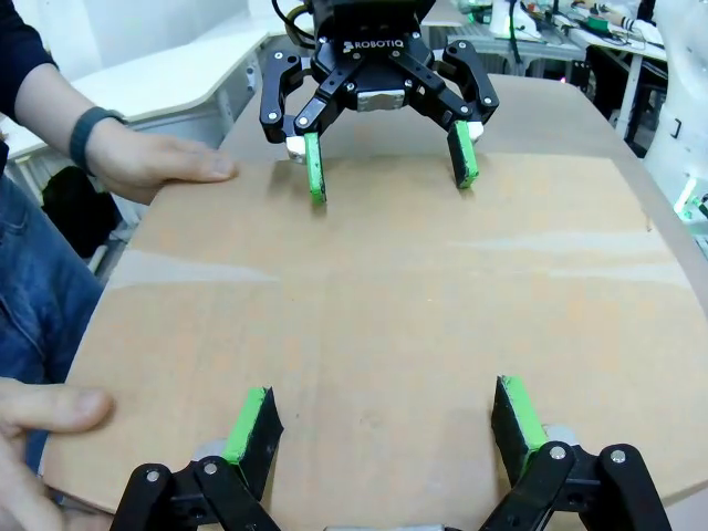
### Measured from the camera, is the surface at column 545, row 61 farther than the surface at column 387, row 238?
yes

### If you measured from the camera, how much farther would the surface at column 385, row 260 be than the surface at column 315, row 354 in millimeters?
approximately 42 millimetres

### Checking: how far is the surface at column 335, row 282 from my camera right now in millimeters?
approximately 192 millimetres

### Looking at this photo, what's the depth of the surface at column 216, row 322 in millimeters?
approximately 174 millimetres

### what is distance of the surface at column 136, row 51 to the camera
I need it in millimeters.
approximately 1322 millimetres

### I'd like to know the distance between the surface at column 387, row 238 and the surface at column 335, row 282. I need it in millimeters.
approximately 43 millimetres

